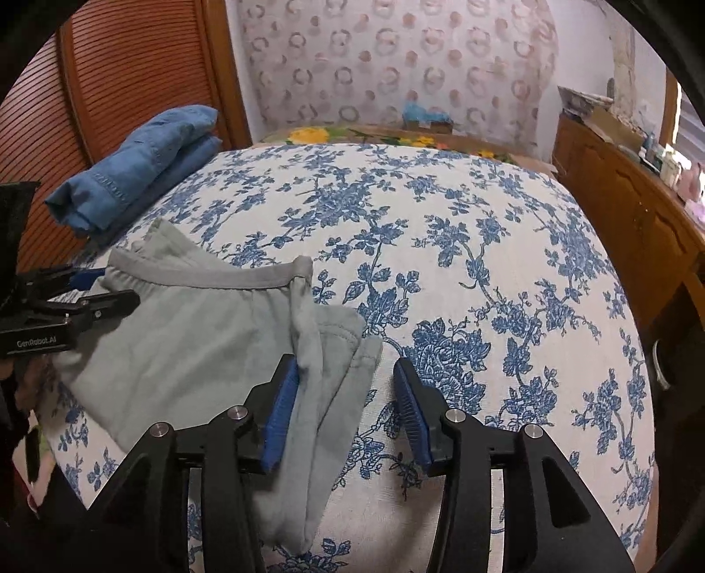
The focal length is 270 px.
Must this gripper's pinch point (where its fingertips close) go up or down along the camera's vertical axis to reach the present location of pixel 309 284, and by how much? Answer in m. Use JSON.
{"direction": "up", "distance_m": 0.041}

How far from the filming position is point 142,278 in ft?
0.57

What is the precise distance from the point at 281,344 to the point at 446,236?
14.2 centimetres

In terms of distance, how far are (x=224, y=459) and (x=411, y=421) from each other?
0.06m

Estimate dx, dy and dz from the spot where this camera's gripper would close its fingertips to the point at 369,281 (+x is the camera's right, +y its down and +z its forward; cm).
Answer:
(1.4, -4.3, 4.1)

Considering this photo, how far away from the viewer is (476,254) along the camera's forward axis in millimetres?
179

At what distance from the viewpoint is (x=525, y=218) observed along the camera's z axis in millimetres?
205

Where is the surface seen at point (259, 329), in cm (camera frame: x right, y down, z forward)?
(-4.6, 2.0, 14.2)

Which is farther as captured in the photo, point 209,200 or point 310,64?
point 310,64

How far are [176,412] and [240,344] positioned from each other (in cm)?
5.1

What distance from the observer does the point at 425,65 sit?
1.31 metres

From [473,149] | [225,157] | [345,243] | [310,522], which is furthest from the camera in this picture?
[473,149]

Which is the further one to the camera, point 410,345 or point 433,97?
point 433,97

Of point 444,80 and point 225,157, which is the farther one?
point 444,80

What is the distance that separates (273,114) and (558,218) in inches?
90.63

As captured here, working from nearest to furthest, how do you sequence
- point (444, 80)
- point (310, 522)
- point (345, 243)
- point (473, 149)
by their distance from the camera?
point (310, 522) < point (345, 243) < point (473, 149) < point (444, 80)

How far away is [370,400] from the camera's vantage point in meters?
0.12

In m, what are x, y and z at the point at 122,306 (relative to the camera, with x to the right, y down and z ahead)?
(-0.165, 0.010, 0.151)

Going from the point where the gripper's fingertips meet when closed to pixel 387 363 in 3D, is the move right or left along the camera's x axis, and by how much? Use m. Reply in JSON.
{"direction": "right", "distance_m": 0.020}

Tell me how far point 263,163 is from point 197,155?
0.14 meters

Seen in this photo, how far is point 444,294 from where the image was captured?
0.16m

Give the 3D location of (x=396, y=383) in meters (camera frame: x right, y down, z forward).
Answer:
(0.023, 0.040, 0.114)

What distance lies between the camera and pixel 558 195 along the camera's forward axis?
0.767 ft

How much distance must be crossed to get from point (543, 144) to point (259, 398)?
2.30 meters

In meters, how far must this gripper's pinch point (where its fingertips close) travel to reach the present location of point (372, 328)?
0.03

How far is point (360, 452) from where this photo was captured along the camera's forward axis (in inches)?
4.10

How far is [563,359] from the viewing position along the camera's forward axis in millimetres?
118
